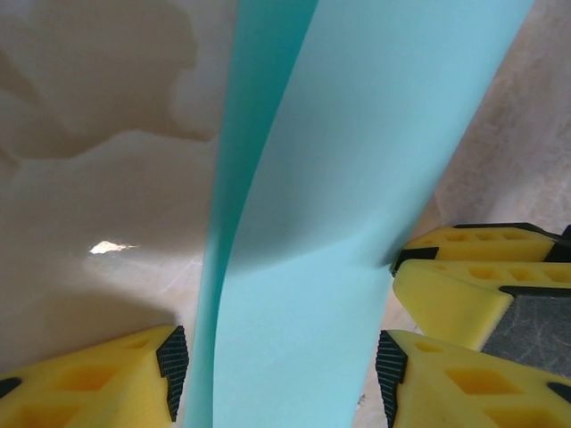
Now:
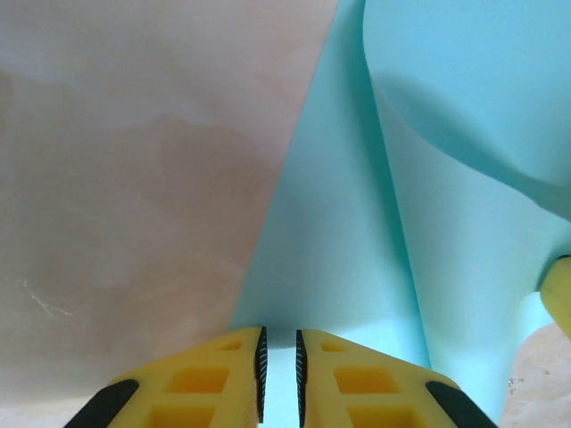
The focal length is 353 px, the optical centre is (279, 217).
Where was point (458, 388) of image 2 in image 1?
on the gripper
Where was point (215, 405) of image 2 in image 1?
on the gripper
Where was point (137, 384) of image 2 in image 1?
on the gripper
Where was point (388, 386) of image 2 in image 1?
on the gripper
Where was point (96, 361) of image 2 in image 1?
out of view
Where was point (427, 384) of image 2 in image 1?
on the gripper
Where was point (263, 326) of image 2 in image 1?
on the gripper
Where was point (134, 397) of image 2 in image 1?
on the gripper
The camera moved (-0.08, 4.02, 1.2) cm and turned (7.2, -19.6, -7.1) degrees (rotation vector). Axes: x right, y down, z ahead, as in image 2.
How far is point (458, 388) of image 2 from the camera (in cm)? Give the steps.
Match in image 1: it moves with the camera, so can't triangulate
Estimated depth ≈ 6.2 cm
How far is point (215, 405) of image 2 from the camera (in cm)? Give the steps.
Match in image 1: it moves with the camera, so can't triangulate
Estimated depth ≈ 5.7 cm
